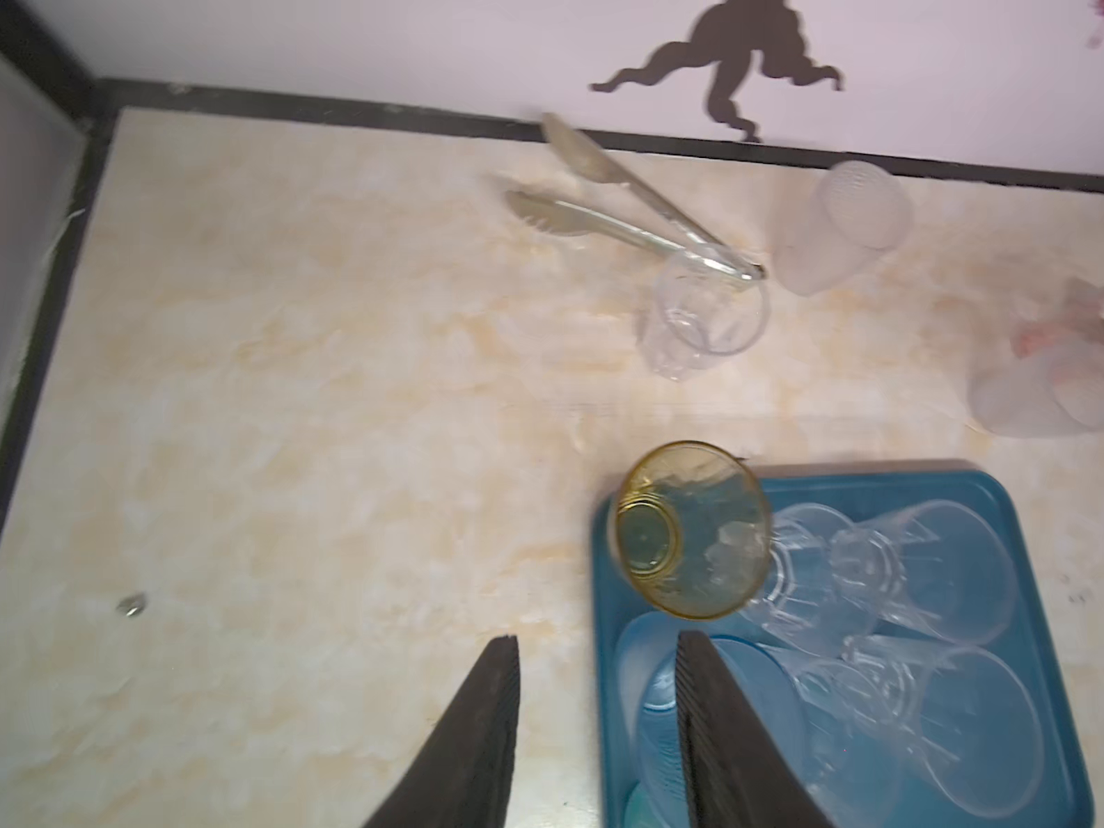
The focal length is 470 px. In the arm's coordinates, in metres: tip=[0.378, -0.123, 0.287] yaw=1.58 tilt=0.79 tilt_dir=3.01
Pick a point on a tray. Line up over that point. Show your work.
Tray: at (816, 488)
Going straight down, the gripper lands at: (542, 590)
Offset right in the picture ≈ 0.228 m
Offset up in the picture ≈ 0.072 m
Picture right, in the arm's axes = (cos(yaw), sin(yaw)) = (cos(1.58), sin(1.58)) = (-0.009, 1.000)
Picture up, in the arm's axes = (-sin(yaw), cos(yaw)) = (-1.000, -0.009)
Move = offset right · picture right + offset up · picture up = 0.228 · (-0.009, 1.000) + 0.072 · (-1.000, -0.009) = (-0.074, 0.227) m
Target = tip + move = (0.378, -0.123) + (-0.074, 0.227) = (0.304, 0.104) m
Distance to move = √((-0.074)² + 0.227²) = 0.239 m
Lined up to begin with (within 0.02 m)? 0.239 ≥ 0.02, so no
